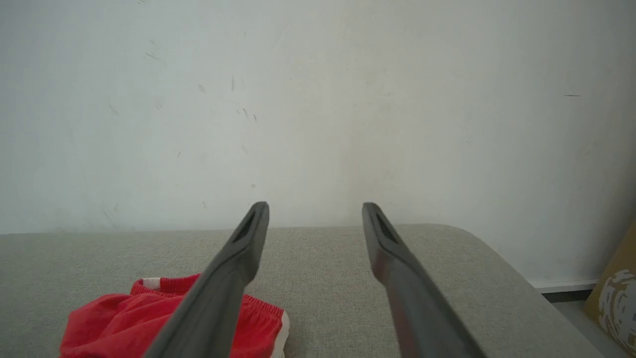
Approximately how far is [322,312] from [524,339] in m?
0.217

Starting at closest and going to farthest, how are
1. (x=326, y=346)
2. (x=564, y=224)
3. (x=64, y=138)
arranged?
(x=326, y=346)
(x=64, y=138)
(x=564, y=224)

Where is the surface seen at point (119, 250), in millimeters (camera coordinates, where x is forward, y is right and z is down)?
(397, -334, 89)

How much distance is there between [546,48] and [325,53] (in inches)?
16.60

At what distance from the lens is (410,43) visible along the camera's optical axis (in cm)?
44.8

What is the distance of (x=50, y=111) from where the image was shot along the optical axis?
50.6 centimetres

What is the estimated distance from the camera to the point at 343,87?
0.478m

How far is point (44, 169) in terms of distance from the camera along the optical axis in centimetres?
56.4

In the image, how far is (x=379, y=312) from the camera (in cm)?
28.1

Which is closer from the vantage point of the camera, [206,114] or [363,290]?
[363,290]

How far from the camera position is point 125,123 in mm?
514

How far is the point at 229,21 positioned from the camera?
43.7 cm

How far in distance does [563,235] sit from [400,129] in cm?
52.3

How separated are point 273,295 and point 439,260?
0.256 m

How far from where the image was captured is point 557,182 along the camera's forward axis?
0.549 meters

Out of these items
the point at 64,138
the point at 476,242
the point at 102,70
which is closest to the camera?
the point at 476,242

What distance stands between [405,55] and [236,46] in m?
0.317

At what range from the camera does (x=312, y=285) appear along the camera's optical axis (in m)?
0.322

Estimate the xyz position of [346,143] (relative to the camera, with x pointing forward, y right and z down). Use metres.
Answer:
(0.521, 0.056, -0.113)

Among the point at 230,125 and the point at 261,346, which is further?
the point at 230,125

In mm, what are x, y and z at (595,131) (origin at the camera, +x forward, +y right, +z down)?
(502, 597, -142)

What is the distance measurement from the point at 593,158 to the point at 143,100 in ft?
3.236

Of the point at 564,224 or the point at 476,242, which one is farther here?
the point at 564,224
